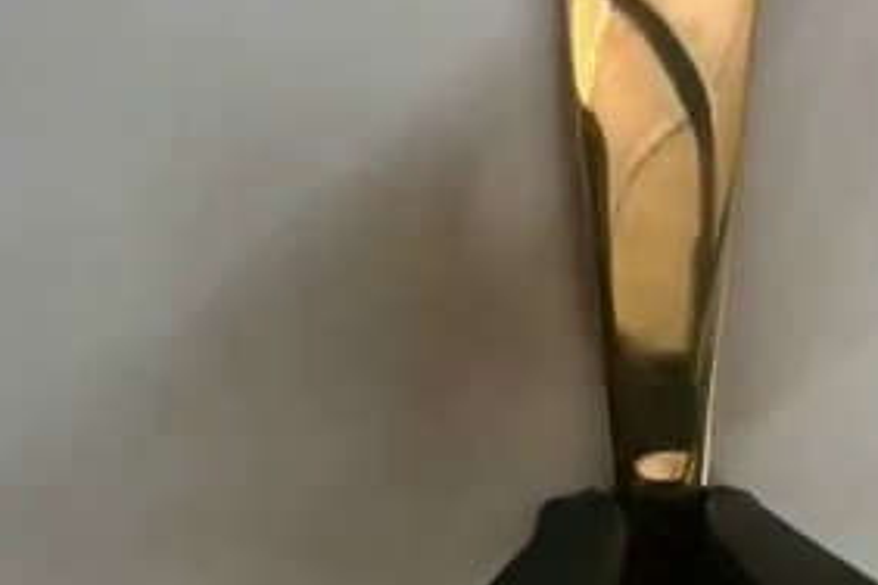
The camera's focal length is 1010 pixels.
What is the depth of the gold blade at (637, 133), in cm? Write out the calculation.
Actual size ~ 1.8 cm
Edges: (580, 132), (742, 136)
Apparent size = sqrt((742 - 580)**2 + (136 - 132)**2) = 162 px
Depth = focal length * actual size / apparent size = 1010 * 1.8 / 162 = 11.2 cm
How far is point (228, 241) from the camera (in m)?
0.106
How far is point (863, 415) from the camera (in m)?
0.127
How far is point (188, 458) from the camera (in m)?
0.108
